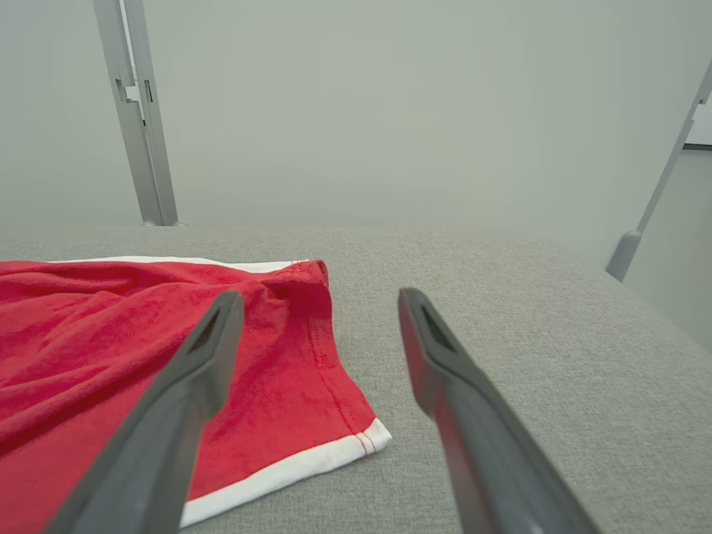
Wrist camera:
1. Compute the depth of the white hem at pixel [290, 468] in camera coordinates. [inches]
7.8 inches or so.
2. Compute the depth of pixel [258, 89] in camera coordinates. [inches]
26.0 inches or so.
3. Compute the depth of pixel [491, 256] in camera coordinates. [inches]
17.7 inches or so.
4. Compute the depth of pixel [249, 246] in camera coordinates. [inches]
16.2 inches or so.
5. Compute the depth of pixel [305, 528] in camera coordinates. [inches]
7.2 inches or so.
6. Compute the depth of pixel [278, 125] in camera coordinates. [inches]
27.3 inches or so.
